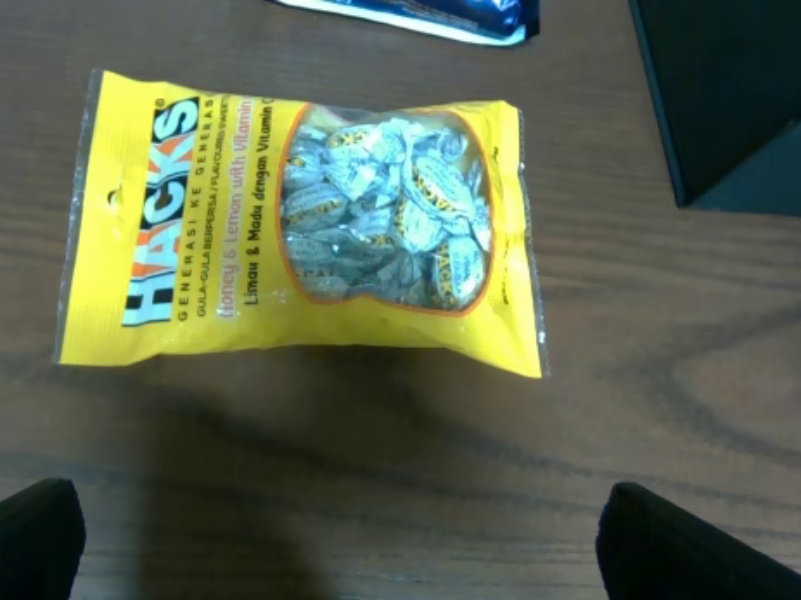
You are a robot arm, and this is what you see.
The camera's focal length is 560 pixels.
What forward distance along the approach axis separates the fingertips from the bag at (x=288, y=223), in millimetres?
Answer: approx. 109 mm
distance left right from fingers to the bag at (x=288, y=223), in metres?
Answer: left: 0.015 m
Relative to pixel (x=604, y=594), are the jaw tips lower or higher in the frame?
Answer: higher
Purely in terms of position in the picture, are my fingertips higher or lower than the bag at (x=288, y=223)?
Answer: lower
